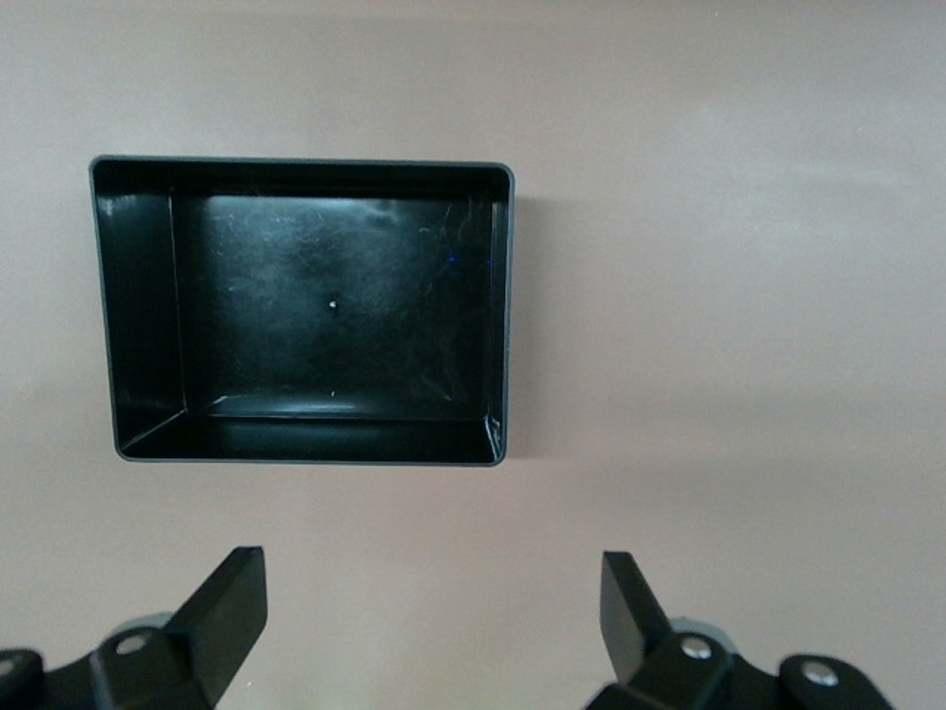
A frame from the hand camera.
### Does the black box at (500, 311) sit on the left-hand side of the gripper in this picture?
Nope.

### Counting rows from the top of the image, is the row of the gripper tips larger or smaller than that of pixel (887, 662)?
Smaller.

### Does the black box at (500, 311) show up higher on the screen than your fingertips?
Yep.

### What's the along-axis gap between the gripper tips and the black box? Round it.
35cm.

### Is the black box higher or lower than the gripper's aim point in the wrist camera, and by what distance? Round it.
Up by 6cm.

